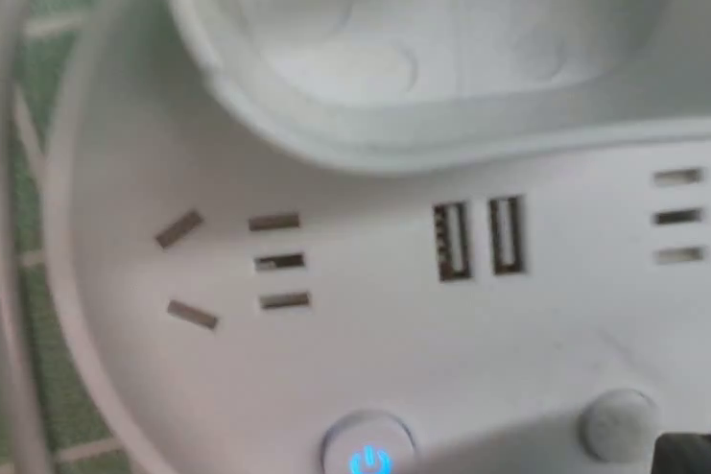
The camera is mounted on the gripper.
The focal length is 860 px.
Between the power button @ (367, 447) and the plain grey button @ (619, 428), which would max() with key set to pixel x return, the power button @ (367, 447) or the plain grey button @ (619, 428)? the plain grey button
To drag the power button @ (367, 447) away from the plain grey button @ (619, 428), should I pull it rightward in the picture? no
